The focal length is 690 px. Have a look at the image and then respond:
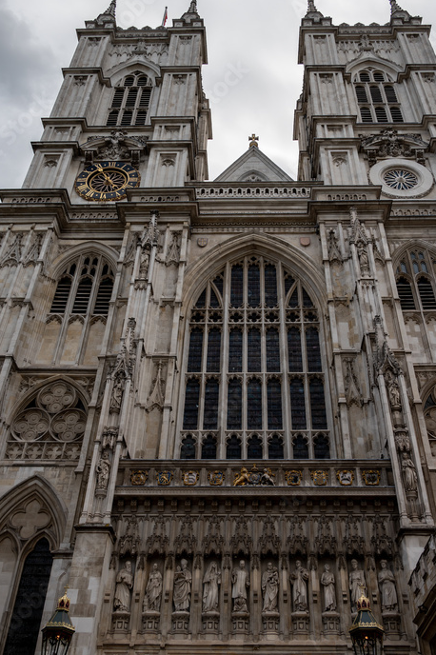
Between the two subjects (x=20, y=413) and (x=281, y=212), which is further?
(x=281, y=212)

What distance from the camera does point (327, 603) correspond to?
1429 cm

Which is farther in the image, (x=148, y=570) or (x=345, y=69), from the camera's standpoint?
(x=345, y=69)

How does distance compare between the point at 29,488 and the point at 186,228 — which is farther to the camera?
the point at 186,228

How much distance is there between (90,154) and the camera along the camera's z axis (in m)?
28.0

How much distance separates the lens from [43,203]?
2495 cm

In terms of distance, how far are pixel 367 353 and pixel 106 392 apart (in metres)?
7.26

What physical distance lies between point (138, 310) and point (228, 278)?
4.28m

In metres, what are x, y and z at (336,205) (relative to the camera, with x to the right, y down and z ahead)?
(4.19, -4.33, 24.06)

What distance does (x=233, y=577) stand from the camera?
14.8m

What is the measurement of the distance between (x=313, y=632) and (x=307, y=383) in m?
8.01

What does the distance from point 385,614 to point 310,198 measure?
15293mm

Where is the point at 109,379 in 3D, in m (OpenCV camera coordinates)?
(-2.80, 1.34, 18.00)

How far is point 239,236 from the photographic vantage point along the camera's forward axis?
24316 mm

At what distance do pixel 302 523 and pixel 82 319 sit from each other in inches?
419

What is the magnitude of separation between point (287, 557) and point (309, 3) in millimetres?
33344

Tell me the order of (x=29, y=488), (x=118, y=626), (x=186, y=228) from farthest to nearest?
1. (x=186, y=228)
2. (x=29, y=488)
3. (x=118, y=626)

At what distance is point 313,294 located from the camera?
74.9 feet

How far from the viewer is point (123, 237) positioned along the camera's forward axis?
24.5m

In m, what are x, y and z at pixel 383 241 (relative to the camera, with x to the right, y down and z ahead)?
(5.62, -2.93, 23.12)

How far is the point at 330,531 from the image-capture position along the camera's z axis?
15.2m

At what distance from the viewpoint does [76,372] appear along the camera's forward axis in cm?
2084

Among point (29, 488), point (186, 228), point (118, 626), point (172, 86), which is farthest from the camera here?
point (172, 86)
